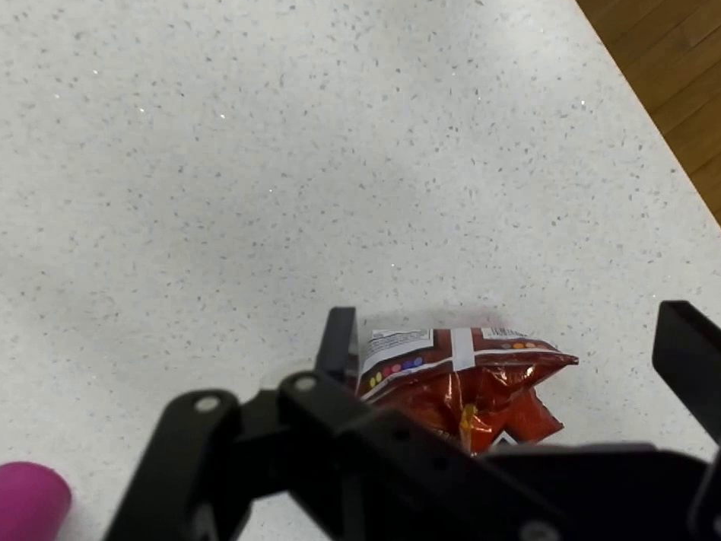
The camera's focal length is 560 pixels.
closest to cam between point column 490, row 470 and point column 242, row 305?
Point column 490, row 470.

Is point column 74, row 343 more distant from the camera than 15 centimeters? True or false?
True.

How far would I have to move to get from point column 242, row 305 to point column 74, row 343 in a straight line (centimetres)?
11.1 centimeters.

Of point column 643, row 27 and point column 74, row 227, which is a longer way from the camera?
Point column 643, row 27.

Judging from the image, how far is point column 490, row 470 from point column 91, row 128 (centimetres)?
31.2 centimeters.

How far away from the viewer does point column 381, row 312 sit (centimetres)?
36.1 centimeters.

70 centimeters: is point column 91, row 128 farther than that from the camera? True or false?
False.

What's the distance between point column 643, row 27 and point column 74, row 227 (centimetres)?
101.3 centimeters.

